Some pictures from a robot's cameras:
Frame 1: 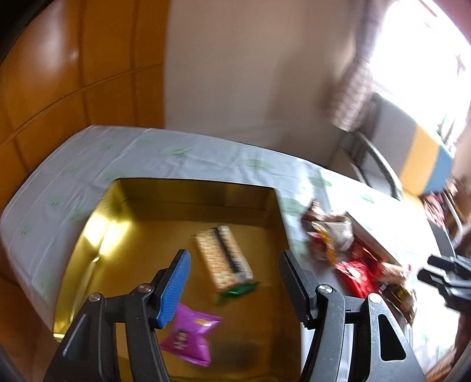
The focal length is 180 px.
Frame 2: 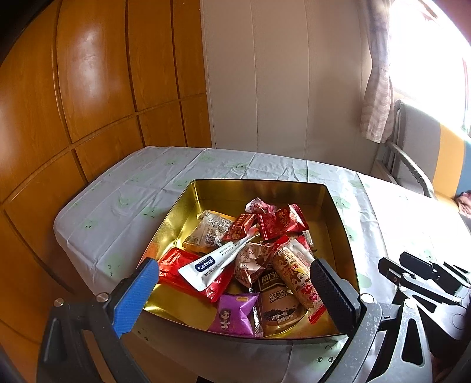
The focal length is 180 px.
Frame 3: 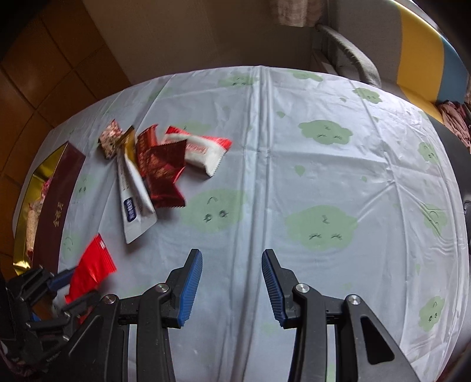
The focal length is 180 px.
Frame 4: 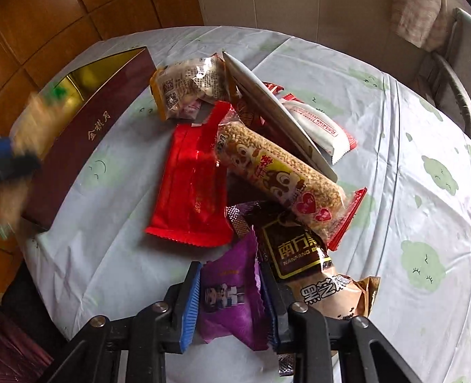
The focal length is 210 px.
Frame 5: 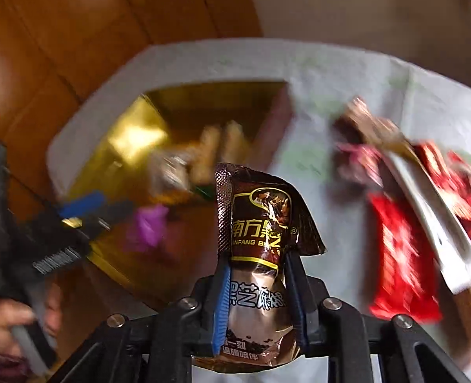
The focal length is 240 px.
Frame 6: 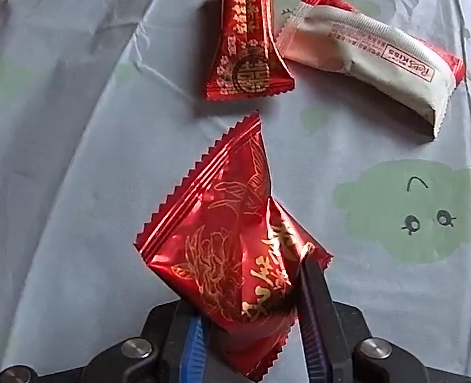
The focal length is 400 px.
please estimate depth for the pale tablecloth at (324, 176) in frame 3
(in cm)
Somewhere near 16.7 cm.
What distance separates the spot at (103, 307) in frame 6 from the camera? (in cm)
About 14.4 cm.
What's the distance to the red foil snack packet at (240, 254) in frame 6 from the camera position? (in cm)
Maybe 10.0 cm.
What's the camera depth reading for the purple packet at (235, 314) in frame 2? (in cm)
Depth: 16.8 cm.
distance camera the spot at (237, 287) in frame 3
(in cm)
Around 14.1 cm.
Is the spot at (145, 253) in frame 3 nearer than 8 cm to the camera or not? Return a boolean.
False
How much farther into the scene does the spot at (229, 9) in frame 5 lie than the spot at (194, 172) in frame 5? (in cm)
The spot at (229, 9) in frame 5 sits 79.7 cm further back.
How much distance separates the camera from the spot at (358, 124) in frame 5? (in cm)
23.5 cm or so.
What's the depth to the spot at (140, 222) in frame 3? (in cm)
Roughly 16.2 cm from the viewpoint.
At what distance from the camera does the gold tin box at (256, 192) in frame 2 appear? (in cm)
Its depth is about 36.2 cm.
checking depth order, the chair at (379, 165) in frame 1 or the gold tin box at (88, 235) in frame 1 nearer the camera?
Going with the gold tin box.
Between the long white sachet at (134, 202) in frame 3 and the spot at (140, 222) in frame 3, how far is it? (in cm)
About 2.6 cm apart.
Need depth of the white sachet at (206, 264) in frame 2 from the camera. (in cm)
About 22.6 cm from the camera.
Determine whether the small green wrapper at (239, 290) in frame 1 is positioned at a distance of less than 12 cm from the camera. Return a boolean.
False
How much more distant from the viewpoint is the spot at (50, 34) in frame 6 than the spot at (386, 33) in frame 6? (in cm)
Depth difference is 4.8 cm.
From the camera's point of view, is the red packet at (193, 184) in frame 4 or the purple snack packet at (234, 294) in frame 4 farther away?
I think the red packet.
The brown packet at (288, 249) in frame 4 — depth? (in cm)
Somewhere near 11.8 cm.
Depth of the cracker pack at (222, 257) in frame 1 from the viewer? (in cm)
Somewhere near 22.5 cm.
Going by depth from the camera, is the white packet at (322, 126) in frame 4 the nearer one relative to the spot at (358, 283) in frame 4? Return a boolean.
False
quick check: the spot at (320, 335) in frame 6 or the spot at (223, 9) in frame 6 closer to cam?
The spot at (320, 335) in frame 6 is nearer the lens.
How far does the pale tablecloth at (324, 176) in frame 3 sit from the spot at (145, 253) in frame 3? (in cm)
Somewhere around 19.9 cm.
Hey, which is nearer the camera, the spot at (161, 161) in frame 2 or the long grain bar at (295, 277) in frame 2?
The long grain bar at (295, 277) in frame 2 is in front.
